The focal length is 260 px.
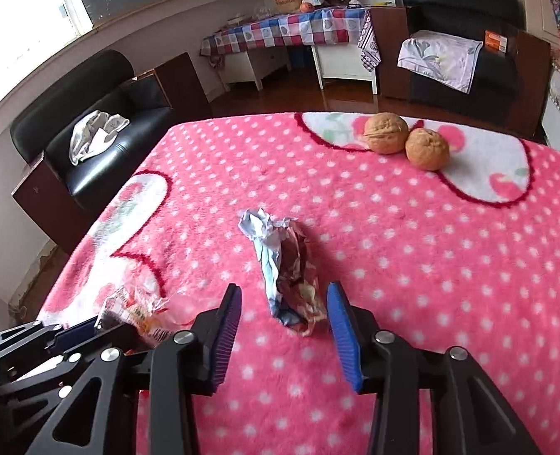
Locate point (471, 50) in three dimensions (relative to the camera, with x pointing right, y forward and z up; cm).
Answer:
(87.4, 70.0, 80.8)

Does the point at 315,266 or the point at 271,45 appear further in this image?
the point at 271,45

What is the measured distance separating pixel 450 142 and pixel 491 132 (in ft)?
0.182

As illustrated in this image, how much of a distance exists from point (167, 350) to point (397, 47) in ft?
4.550

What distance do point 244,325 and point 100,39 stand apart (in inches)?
69.34

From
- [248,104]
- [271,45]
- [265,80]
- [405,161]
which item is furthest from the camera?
[265,80]

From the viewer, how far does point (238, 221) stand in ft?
0.642

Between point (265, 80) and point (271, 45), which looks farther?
point (265, 80)

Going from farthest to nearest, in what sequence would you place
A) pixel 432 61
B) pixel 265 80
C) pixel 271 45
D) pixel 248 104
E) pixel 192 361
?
pixel 265 80
pixel 248 104
pixel 271 45
pixel 432 61
pixel 192 361

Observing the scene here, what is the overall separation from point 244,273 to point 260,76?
1917 mm

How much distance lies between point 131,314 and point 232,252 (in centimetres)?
8.3

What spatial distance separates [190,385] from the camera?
0.206 ft

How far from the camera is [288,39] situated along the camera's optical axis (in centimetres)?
123.7

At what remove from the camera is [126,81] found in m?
1.015

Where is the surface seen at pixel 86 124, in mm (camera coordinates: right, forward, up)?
(-919, 880, 478)

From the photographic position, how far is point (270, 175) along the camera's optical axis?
0.220 meters

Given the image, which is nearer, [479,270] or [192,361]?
[192,361]

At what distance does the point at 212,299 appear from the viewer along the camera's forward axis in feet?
0.522

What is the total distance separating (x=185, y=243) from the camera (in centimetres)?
19.7

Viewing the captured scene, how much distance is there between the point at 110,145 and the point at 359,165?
41.75 inches

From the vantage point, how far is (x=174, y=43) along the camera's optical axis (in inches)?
53.36

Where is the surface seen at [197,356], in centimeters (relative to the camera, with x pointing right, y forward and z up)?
(-2.7, 7.2, -4.1)

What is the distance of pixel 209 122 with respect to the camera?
305 millimetres
